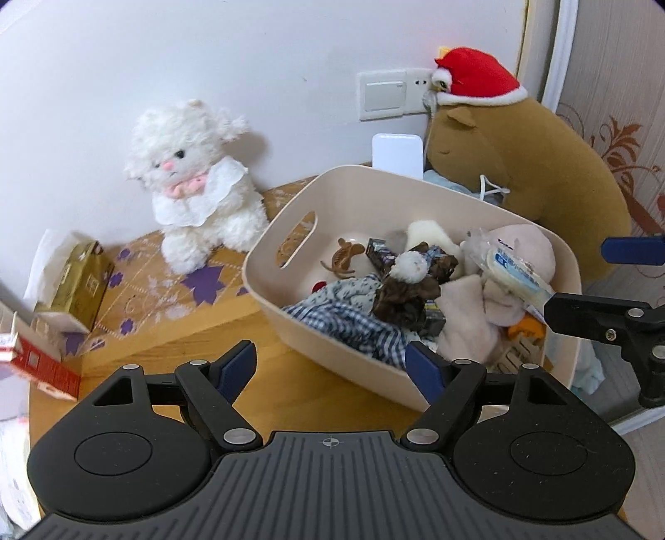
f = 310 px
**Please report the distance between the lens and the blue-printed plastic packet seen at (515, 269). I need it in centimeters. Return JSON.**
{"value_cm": 23.7}

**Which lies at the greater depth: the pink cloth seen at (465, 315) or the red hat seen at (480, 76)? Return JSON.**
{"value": "red hat"}

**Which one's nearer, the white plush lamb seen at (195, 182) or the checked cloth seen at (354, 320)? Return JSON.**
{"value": "checked cloth"}

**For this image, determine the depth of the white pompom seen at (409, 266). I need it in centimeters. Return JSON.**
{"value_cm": 25.0}

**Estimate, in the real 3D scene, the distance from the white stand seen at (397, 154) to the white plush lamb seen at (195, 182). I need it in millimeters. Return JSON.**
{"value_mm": 254}

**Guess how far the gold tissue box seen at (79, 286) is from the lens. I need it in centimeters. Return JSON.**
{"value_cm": 34.0}

